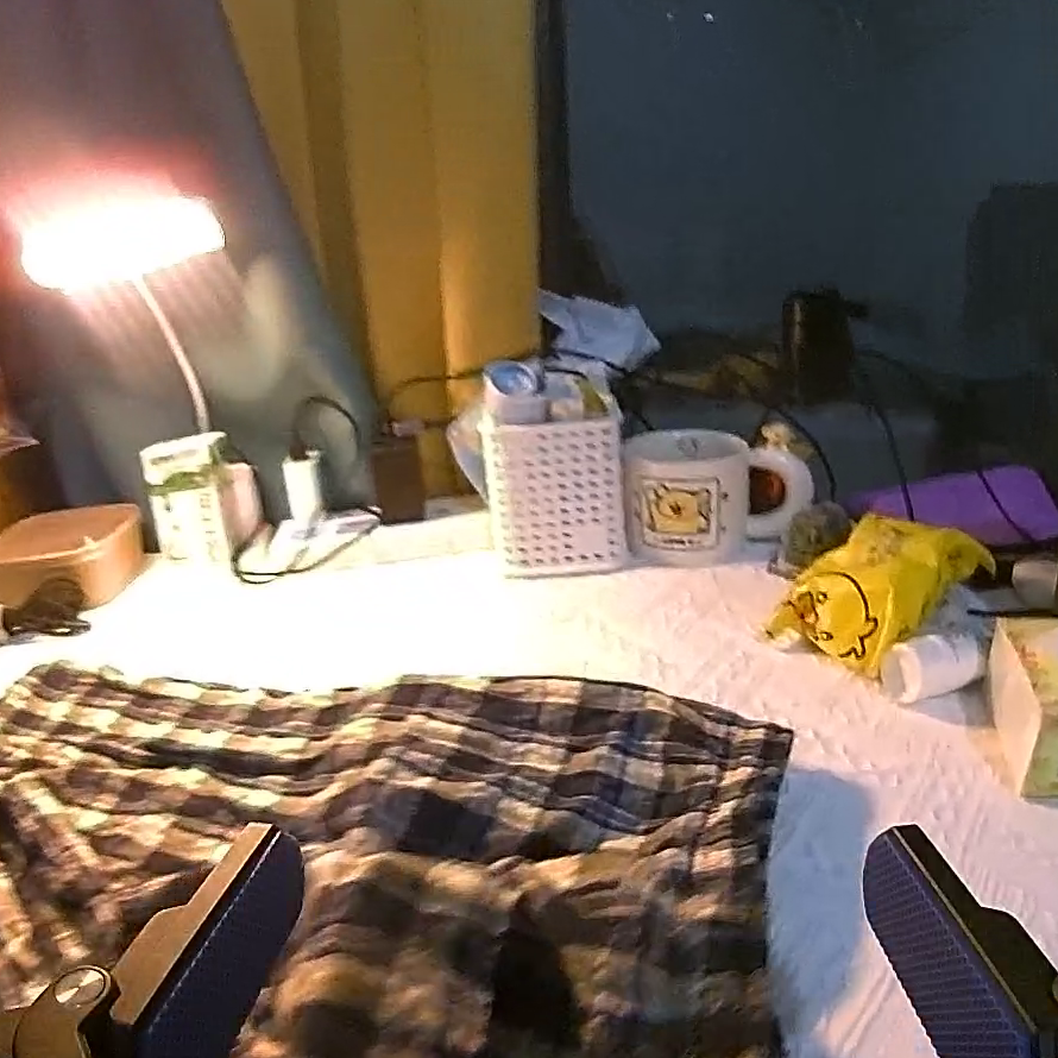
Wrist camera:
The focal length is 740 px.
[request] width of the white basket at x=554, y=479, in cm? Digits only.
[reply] 8.4
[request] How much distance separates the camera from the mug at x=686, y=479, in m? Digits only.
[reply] 0.464
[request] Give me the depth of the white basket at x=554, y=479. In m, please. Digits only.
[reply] 0.451
